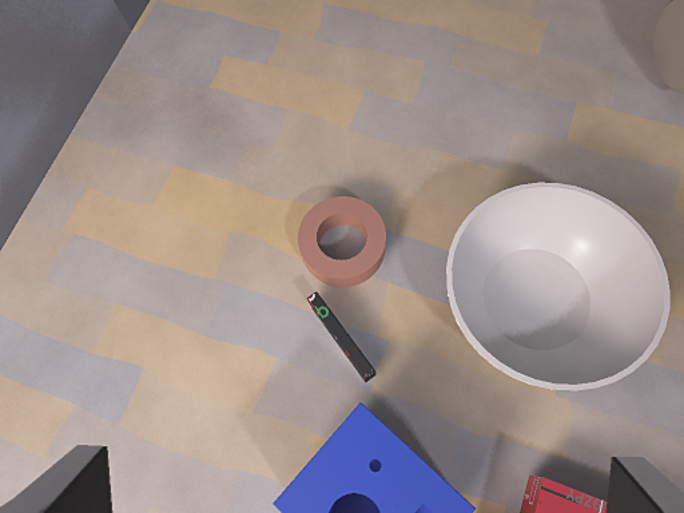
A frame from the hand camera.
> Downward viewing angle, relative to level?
70°
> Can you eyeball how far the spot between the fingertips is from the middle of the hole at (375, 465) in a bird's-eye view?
5 mm
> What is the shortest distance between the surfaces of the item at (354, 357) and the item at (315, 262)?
11 mm
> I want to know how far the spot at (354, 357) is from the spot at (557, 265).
142 mm
